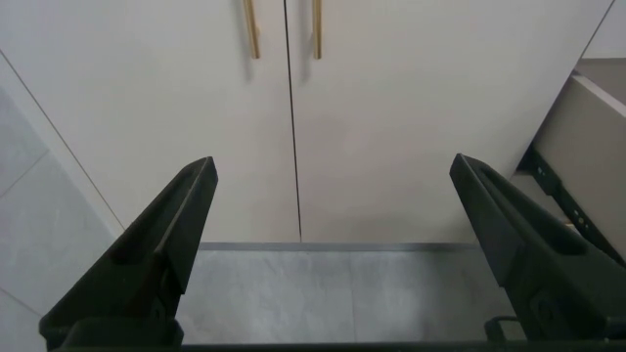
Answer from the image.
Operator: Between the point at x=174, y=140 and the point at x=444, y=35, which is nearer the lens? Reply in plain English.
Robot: The point at x=444, y=35 and the point at x=174, y=140 differ in depth, and the closer of them is the point at x=444, y=35.
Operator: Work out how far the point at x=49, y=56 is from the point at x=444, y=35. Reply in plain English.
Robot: A string stretched from the point at x=49, y=56 to the point at x=444, y=35 would measure 51.5 cm.
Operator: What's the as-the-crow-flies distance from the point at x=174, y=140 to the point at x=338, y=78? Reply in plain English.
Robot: Measured in 3D, the distance from the point at x=174, y=140 to the point at x=338, y=78 is 27.8 cm.
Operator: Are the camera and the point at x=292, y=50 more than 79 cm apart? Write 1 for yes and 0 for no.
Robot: 0
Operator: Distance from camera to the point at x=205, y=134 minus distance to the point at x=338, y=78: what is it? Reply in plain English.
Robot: The camera's distance to the point at x=205, y=134 is greater than its distance to the point at x=338, y=78 by 6.7 cm.
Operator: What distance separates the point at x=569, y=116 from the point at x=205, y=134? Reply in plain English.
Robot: The estimated distance from the point at x=205, y=134 to the point at x=569, y=116 is 54.8 cm.
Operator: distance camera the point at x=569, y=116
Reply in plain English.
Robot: Seen from the camera, the point at x=569, y=116 lies at a depth of 46.3 cm.
